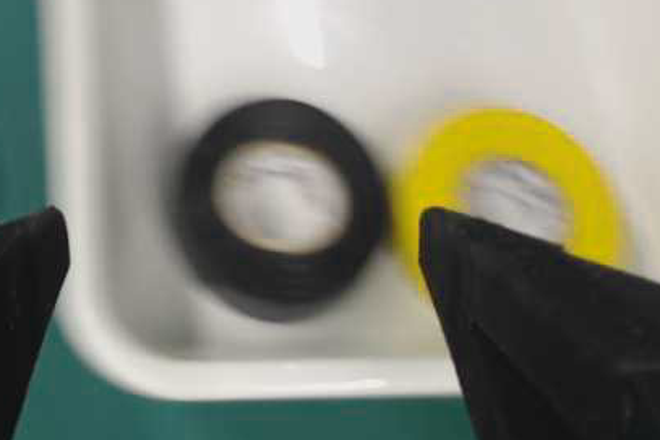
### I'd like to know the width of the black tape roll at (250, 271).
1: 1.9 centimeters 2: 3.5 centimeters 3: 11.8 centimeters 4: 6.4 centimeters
4

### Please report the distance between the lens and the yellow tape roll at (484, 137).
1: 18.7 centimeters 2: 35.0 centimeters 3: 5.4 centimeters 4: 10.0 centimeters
2

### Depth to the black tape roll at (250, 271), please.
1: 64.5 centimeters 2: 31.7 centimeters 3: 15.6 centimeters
2

